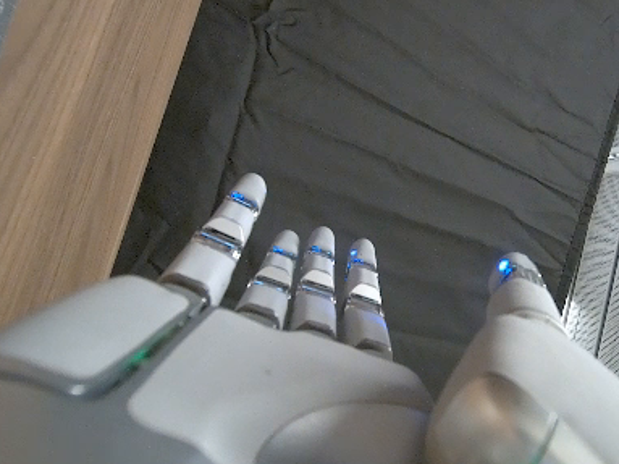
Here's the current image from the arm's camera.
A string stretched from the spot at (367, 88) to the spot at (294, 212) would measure 25 centimeters.
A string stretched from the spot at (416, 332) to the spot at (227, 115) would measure 49 centimeters.
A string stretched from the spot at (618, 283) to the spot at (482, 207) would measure 108 centimeters.
